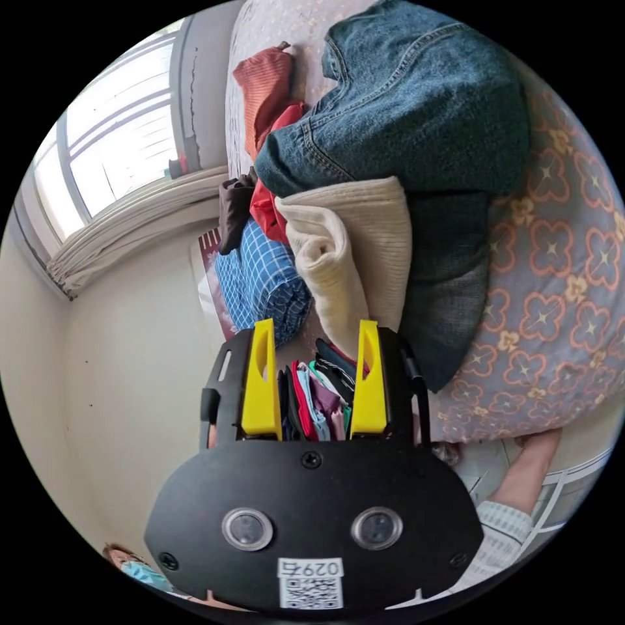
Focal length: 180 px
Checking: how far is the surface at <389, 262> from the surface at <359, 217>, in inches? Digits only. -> 1.9
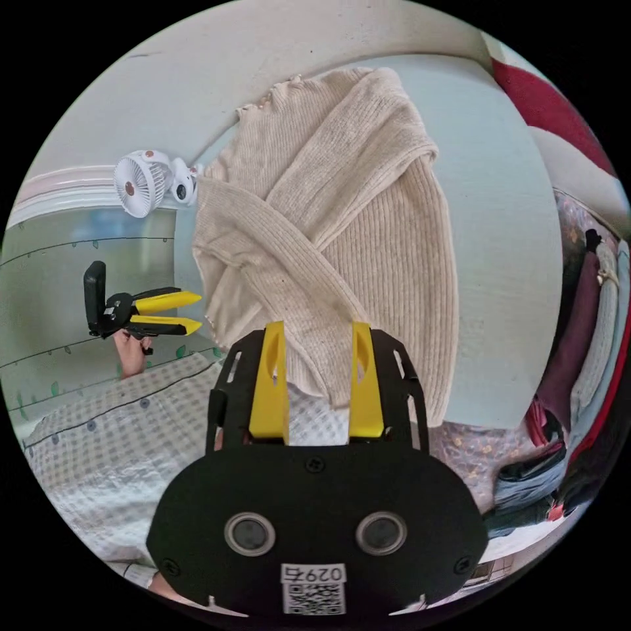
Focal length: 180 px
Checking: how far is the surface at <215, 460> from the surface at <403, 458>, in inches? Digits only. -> 2.3
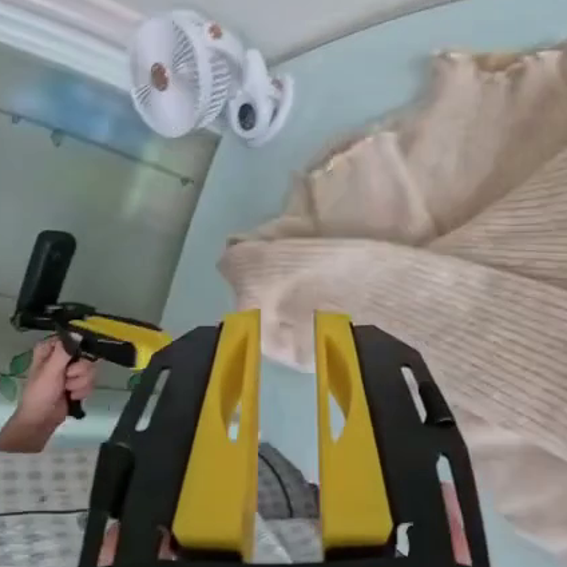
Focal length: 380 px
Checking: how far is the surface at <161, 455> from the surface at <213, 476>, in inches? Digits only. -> 0.5
